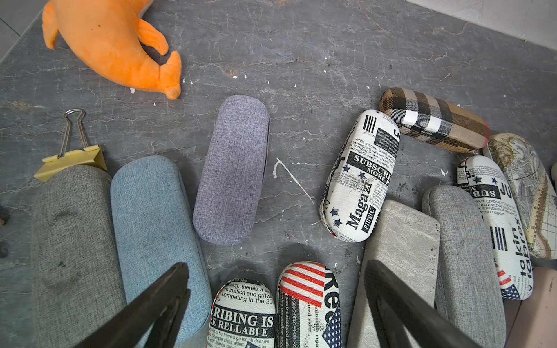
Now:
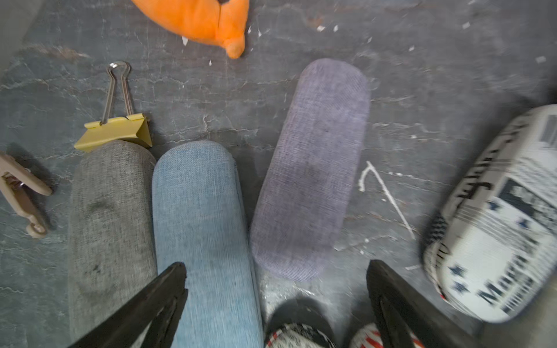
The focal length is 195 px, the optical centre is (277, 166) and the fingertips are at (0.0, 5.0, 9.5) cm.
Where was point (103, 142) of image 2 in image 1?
[62, 169]
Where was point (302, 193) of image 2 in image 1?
[227, 179]
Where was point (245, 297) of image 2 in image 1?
[192, 259]
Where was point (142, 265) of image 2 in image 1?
[104, 253]
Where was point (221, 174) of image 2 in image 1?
[167, 175]
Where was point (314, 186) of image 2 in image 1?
[235, 173]
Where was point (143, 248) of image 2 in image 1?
[104, 240]
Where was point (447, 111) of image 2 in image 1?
[321, 121]
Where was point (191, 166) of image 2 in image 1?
[142, 173]
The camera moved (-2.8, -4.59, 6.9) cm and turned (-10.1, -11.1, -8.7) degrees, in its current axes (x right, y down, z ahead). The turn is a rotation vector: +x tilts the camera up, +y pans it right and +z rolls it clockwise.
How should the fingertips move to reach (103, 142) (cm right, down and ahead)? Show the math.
Same point in image 1: (62, 169)
Lens distortion: small
With the camera's turn undone = (62, 169) rotated by (10.1, 11.1, 8.7) degrees = (132, 111)
Shift in y = 111 - 142 = -31 px
Pixels from centre = 111 - 166 = -55 px
Depth = (focal length × move down - pixels from centre × move ahead) / shift = (195 × (-4.59) - (-55) × 6.9) / (-31) = (-895.05 - (-379.5)) / (-31) = -515.55 / (-31) = 16.6 cm
Right of the camera ≈ -14.9 cm
Down from the camera ≈ -1.9 cm
From the fingertips = (right, down, depth) - fingertips = (-14.9, -1.9, 16.6) - (0.0, 5.0, 9.5) = (-14.9, -6.9, 7.1) cm
Between the fingers? no
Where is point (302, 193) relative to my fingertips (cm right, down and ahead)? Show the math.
Same point in image 1: (227, 179)
Lens distortion: small
With the camera's turn undone = (227, 179) rotated by (10.1, 11.1, 8.7) degrees = (267, 140)
Shift in y = 140 - 193 = -53 px
Pixels from centre = 140 - 166 = -26 px
Depth = (focal length × move down - pixels from centre × move ahead) / shift = (195 × (-4.59) - (-26) × 6.9) / (-53) = (-895.05 - (-179.4)) / (-53) = -715.65 / (-53) = 13.5 cm
Right of the camera ≈ 1.7 cm
Down from the camera ≈ 1.7 cm
From the fingertips = (right, down, depth) - fingertips = (1.7, 1.7, 13.5) - (0.0, 5.0, 9.5) = (1.7, -3.3, 4.0) cm
Between the fingers? no
